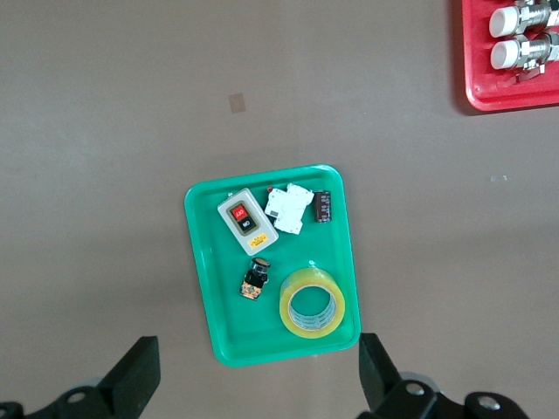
Comparing the spot at (438,194) with the spot at (395,374), the object at greater depth is the spot at (438,194).
The range from the camera to the spot at (517,161) is 59.0 cm.
The tape at (312,277) lies at roughly 56.2 cm from the camera.
Relative to the camera, the spot at (295,391) sits at a depth of 64.2 cm.
